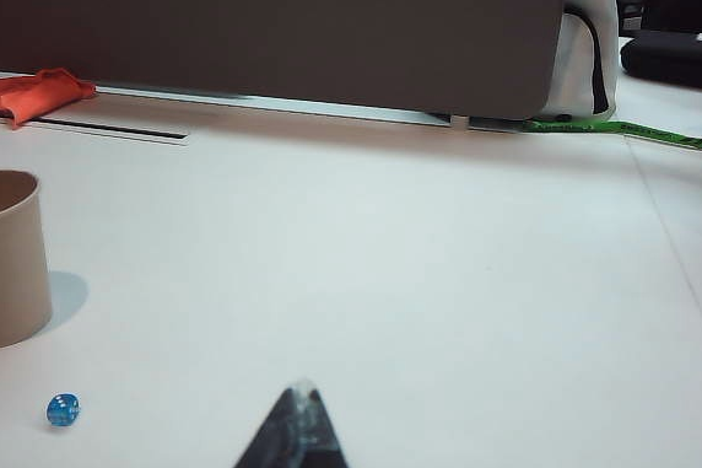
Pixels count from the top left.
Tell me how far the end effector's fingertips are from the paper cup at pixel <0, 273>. It measures 12.1 inches.
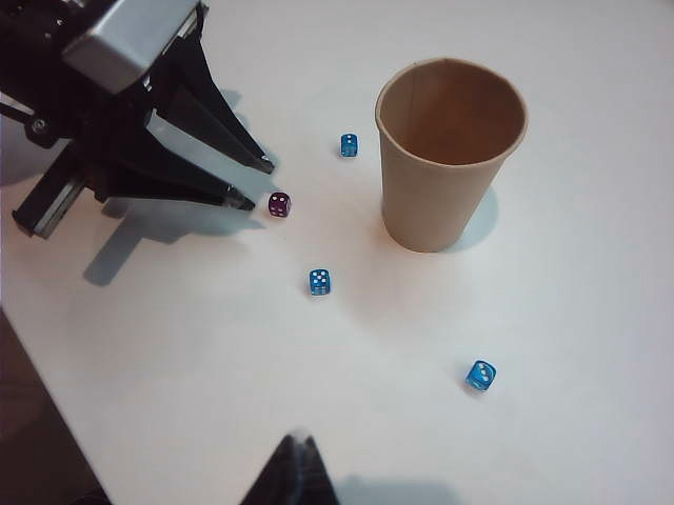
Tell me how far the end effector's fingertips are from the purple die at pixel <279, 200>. It measures 8.9 inches.
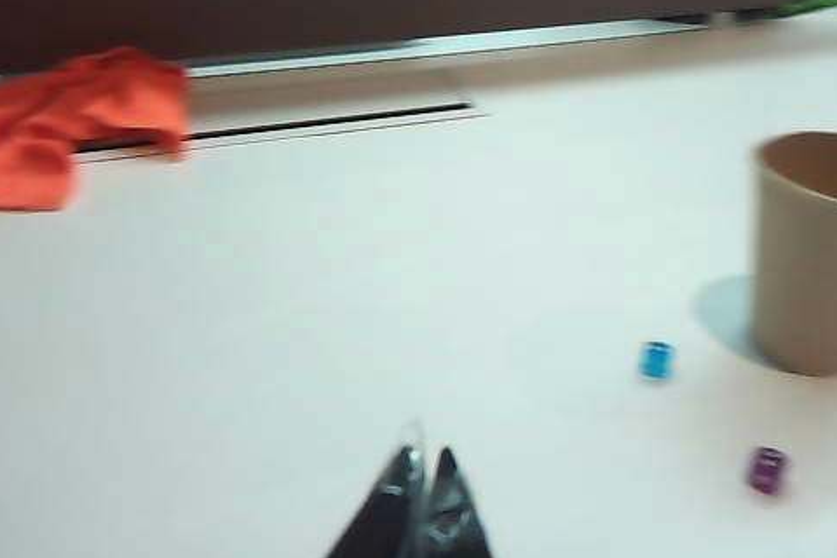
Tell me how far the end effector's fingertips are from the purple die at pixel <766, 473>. It measures 9.5 inches.
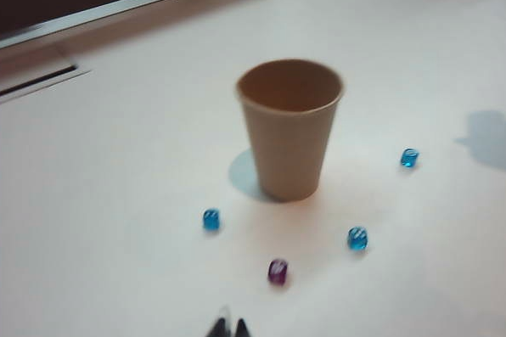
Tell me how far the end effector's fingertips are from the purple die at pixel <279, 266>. It measures 6.6 inches.
